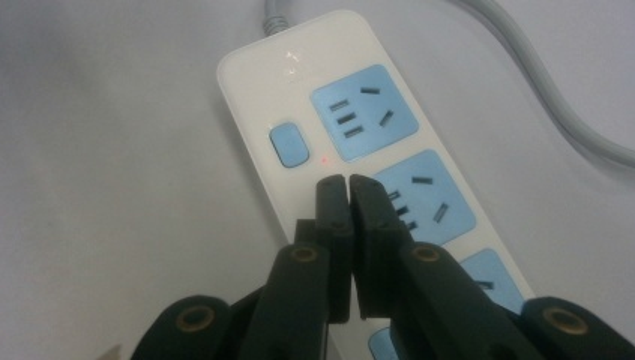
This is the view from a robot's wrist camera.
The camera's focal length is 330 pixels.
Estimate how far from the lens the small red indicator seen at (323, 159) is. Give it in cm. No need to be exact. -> Maybe 13 centimetres.
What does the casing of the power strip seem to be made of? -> White plastic
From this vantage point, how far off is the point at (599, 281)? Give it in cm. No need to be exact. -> I'd estimate 14 centimetres.
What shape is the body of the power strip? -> It is a long rectangle with rounded corners.
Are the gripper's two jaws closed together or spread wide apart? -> The jaws are closed together, with their tips nearly touching.
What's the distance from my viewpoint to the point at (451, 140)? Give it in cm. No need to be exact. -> Looks like 16 centimetres.
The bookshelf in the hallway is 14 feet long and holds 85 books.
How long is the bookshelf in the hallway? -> 14 feet
